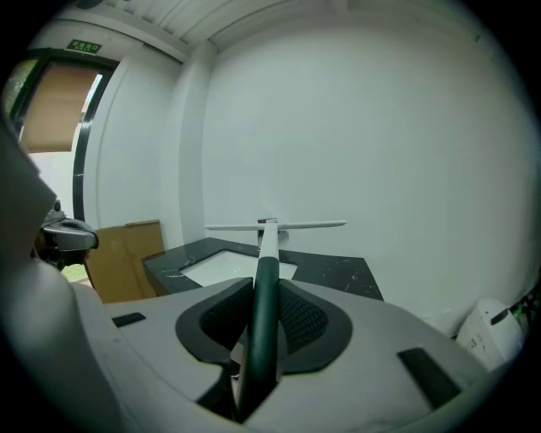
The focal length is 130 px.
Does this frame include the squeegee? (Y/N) Y.
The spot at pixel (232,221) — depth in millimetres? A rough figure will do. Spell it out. Eight hundred thirteen millimetres.
